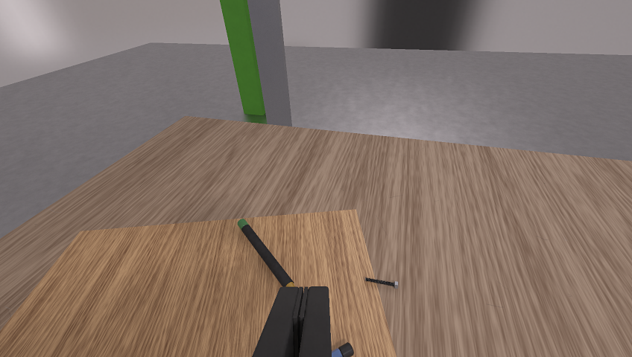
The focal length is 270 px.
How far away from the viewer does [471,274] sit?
26.6 cm

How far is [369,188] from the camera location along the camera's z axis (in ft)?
1.228

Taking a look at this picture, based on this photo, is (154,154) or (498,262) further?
(154,154)

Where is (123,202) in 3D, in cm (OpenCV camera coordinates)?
(-26.6, 3.3, 36.9)

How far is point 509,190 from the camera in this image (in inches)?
14.24

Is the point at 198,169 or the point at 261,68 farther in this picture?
the point at 261,68

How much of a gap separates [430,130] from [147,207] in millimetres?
1980

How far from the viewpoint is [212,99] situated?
2.625 metres

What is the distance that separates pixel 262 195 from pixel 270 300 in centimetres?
15.3

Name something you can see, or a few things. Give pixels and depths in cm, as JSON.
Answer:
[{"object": "bolt", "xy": [384, 282], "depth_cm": 25.7}, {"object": "pen", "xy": [265, 254], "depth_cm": 28.0}]

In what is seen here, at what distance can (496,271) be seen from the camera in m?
0.267

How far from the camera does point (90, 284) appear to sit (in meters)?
0.272

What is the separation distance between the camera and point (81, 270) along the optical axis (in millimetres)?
285

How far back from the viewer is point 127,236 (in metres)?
0.320

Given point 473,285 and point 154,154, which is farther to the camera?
point 154,154

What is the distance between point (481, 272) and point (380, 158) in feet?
0.708

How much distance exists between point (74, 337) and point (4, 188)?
7.070 feet

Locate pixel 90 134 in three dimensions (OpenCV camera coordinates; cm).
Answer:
(-179.1, -35.2, 212.5)
